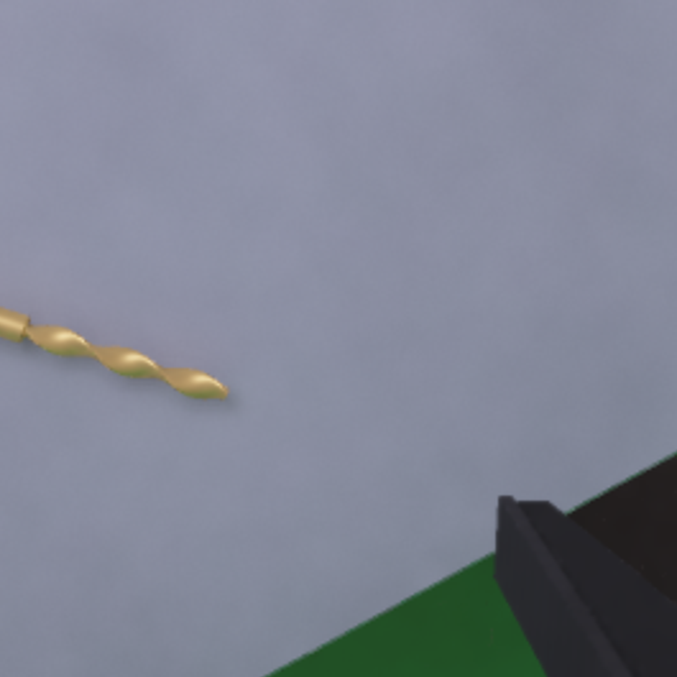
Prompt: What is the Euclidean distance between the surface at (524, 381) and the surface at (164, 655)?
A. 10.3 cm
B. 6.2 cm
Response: A. 10.3 cm

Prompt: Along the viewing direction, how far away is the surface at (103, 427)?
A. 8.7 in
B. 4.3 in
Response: A. 8.7 in

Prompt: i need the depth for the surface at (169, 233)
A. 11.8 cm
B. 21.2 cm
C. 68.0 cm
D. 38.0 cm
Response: B. 21.2 cm

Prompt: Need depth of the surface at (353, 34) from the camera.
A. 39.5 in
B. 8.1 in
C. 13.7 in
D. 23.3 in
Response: B. 8.1 in

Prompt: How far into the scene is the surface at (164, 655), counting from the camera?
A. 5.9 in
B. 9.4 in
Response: B. 9.4 in

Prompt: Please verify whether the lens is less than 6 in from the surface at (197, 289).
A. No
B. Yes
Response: A. No

